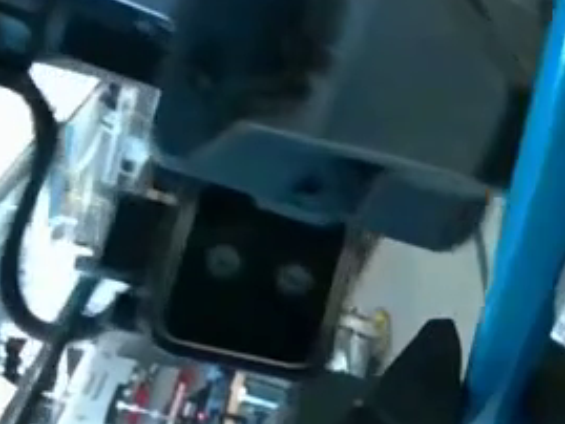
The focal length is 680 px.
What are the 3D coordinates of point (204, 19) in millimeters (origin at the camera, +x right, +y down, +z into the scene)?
(-14, -37, 138)

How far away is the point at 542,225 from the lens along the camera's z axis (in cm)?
6.1

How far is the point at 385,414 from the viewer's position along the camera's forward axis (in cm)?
7.0

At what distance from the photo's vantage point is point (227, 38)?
0.140 metres

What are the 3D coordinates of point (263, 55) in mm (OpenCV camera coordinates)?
(-3, -31, 142)

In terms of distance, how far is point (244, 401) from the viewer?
13.909 feet

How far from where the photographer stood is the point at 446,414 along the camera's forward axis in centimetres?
7.0

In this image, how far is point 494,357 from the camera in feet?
0.248

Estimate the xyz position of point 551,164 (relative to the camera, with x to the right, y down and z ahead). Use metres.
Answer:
(0.023, -0.004, 0.056)

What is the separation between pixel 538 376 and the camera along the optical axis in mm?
77

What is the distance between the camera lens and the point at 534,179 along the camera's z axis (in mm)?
59

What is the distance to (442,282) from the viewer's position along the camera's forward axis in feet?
11.814
